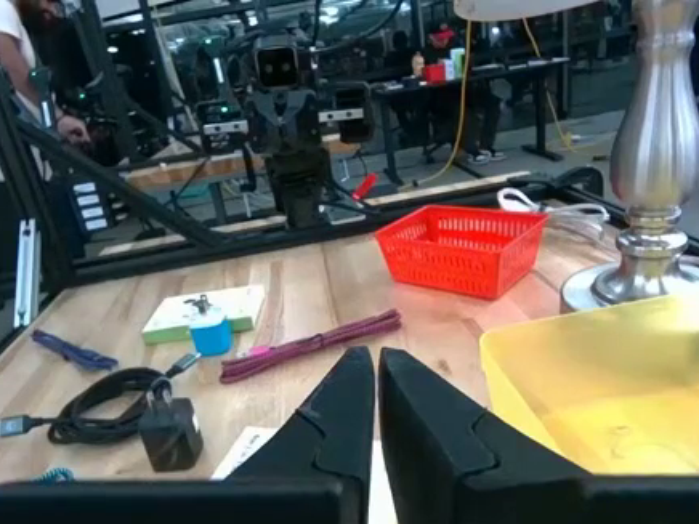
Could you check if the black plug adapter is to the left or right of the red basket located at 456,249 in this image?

left

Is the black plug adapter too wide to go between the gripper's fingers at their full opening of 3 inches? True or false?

false

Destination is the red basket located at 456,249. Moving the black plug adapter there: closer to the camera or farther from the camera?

farther

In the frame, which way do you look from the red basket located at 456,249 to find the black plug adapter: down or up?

down

